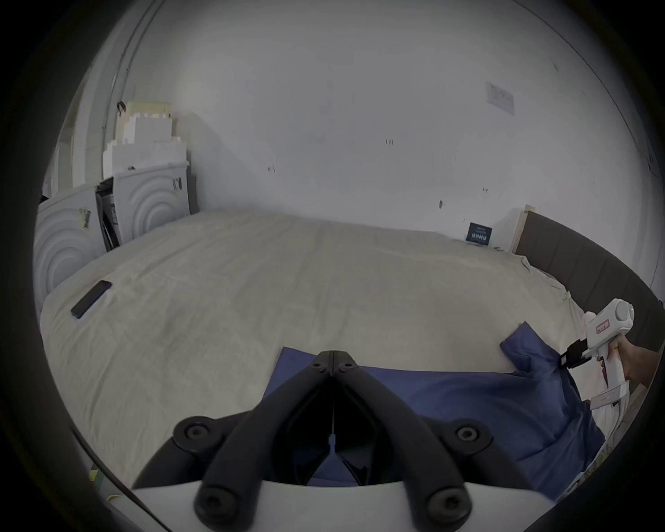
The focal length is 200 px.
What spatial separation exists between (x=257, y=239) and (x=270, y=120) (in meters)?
0.77

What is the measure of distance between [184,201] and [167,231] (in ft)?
1.58

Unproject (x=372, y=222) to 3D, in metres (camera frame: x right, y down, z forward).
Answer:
(0.221, -0.247, 1.067)

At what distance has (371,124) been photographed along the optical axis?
0.83 metres

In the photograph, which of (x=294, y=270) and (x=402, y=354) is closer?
(x=402, y=354)

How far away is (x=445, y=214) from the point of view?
3.198ft

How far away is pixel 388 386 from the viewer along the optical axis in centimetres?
24.0

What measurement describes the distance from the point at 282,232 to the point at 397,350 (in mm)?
618

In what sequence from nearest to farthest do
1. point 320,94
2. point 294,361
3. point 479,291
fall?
point 294,361 → point 479,291 → point 320,94

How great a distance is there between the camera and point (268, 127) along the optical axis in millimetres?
903

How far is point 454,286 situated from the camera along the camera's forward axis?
1.617 feet

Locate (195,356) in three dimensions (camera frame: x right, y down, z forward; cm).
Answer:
(-21.6, 14.2, 23.8)

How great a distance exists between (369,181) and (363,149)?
7.08 inches

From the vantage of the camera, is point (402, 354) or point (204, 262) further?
point (204, 262)

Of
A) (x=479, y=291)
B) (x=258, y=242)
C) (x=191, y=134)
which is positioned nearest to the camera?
(x=479, y=291)

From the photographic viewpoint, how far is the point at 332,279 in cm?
47.4

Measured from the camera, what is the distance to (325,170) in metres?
0.98

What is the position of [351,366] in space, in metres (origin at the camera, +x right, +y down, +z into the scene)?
(0.009, 0.049, 0.089)

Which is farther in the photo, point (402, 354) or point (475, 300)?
point (475, 300)

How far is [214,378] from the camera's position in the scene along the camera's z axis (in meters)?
0.22

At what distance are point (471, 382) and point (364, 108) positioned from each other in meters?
1.16

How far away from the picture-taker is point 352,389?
2.84 inches

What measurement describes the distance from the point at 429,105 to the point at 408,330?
1109 millimetres
